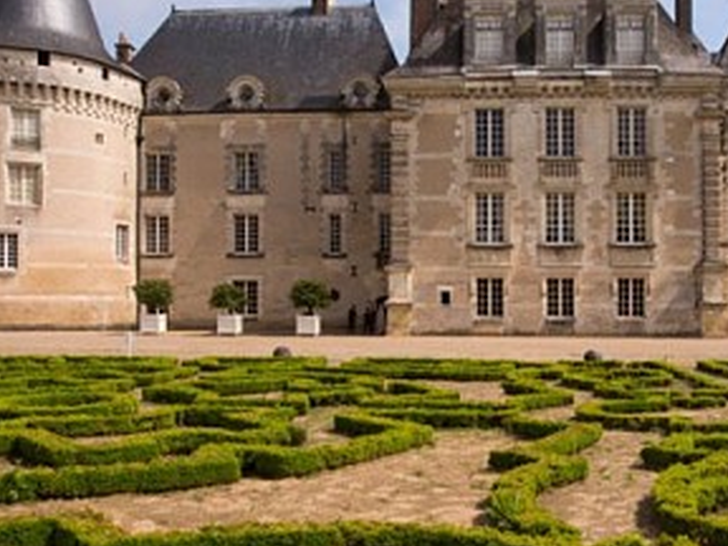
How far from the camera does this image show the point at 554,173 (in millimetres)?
33282

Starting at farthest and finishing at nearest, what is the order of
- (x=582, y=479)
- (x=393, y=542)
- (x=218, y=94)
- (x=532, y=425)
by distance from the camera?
1. (x=218, y=94)
2. (x=532, y=425)
3. (x=582, y=479)
4. (x=393, y=542)

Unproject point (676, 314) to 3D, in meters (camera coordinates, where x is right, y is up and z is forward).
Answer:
(11.57, -1.52, 32.56)

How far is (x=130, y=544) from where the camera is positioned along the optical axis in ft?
20.2

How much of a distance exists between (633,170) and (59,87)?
72.6 ft

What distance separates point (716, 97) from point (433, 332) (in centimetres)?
1353

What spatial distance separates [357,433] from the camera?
1091 centimetres

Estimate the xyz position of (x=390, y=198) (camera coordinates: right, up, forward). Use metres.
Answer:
(1.17, 2.94, 36.27)

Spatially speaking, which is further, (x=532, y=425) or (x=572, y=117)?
(x=572, y=117)

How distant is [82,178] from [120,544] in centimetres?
3364

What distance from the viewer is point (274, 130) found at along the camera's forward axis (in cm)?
3941

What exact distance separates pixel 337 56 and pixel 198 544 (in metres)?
35.9

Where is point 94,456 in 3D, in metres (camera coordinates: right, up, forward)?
(-2.45, -1.71, 8.82)

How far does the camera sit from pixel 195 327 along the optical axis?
39.4 metres

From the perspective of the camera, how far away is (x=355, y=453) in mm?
9326

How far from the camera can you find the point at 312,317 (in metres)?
34.5

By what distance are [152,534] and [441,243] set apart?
91.5 feet

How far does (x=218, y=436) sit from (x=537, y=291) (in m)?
24.7

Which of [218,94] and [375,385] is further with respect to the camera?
[218,94]

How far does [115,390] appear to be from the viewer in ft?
44.7

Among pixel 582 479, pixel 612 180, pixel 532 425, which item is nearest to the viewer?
pixel 582 479

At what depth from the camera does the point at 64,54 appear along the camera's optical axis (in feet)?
122

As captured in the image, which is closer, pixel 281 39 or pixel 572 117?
pixel 572 117
